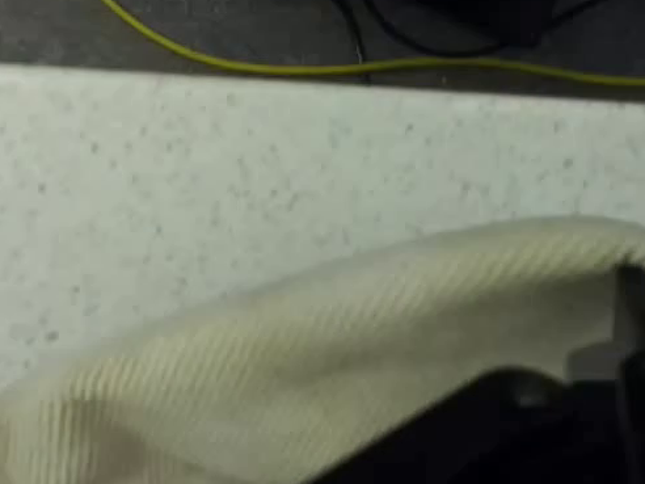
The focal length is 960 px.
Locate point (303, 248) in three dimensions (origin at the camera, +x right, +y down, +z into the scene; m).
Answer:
(-0.005, 0.002, 0.265)

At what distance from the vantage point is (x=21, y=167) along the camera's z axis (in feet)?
0.87

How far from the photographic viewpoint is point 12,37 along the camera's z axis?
1.20 m

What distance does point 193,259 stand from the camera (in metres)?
0.27

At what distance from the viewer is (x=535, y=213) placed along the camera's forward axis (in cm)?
26.3

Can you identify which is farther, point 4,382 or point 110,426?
point 4,382

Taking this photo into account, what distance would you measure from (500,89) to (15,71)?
3.174 feet

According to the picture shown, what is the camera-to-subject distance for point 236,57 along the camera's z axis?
3.914 feet

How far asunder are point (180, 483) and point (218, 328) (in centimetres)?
4.5

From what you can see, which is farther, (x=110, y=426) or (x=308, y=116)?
(x=308, y=116)

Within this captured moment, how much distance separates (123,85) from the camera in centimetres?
26.6

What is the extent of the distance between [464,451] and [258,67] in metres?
1.11

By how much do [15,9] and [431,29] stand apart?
19.37 inches

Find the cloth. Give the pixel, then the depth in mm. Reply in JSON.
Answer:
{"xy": [323, 333], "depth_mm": 201}

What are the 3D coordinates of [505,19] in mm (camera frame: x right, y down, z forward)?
(218, -267, 1123)

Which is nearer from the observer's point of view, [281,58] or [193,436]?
[193,436]

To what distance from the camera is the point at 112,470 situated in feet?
0.74

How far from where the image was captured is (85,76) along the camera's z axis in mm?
267
